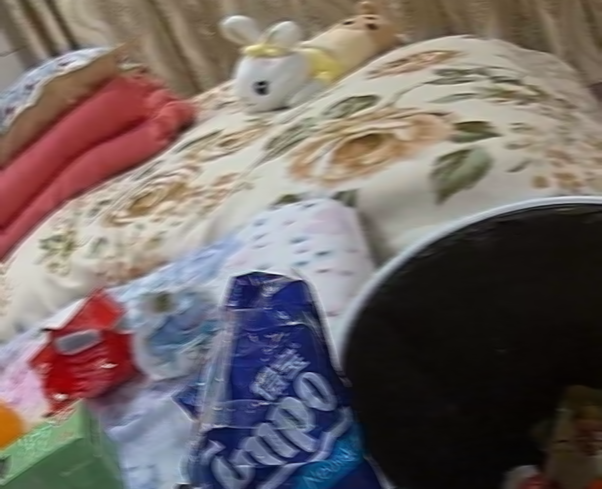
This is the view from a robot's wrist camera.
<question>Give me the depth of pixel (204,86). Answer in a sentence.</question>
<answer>I'd estimate 163.8 cm.</answer>
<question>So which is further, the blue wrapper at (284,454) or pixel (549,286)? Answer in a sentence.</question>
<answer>I'd go with pixel (549,286).</answer>
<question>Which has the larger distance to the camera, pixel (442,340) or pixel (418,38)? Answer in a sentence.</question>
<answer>It would be pixel (418,38).</answer>
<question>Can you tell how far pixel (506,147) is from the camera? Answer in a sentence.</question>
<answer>It's 42.2 cm away.</answer>
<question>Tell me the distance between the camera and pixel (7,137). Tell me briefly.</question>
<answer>About 92.3 cm from the camera.</answer>
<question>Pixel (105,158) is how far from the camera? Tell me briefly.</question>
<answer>Looks like 95.2 cm.</answer>
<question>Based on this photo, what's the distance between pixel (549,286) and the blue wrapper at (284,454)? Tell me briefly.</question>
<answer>~21.0 cm</answer>
